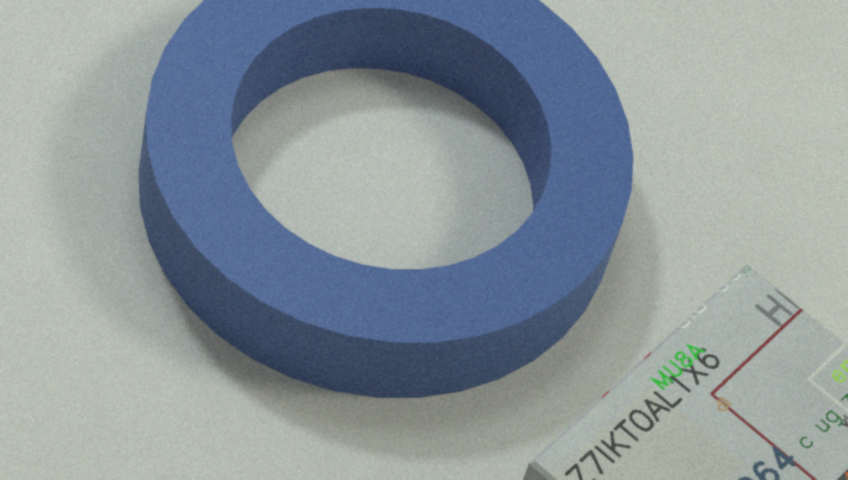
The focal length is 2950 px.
- Pixel (70, 309) is less than 200 centimetres from camera, true? (Y/N)
= Y
- From pixel (280, 190), how far is pixel (70, 309), in centimeters? Leave out the unit.
= 6.1
- Estimate the camera's range to pixel (280, 190). Report lengths in centimeters. Leave out the unit.
= 70.7
- please estimate depth for pixel (532, 215)
Report lengths in centimeters. Leave out the unit.
= 68.4
- Depth to pixel (522, 50), please. Report lengths in centimeters. Leave out the unit.
= 71.1
- Please report the distance between the lens and pixel (601, 278). Report lengths in centimeters. Leave out the unit.
= 70.2
